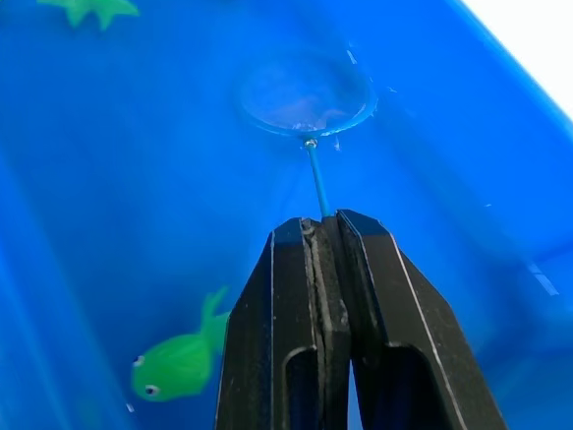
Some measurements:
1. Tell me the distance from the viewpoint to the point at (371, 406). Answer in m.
0.062 m
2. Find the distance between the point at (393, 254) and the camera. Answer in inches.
2.7 in
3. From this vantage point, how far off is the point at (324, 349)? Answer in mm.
61 mm
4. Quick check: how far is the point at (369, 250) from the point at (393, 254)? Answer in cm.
0.4 cm
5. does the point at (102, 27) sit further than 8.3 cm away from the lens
Yes
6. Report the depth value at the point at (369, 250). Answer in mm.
69 mm
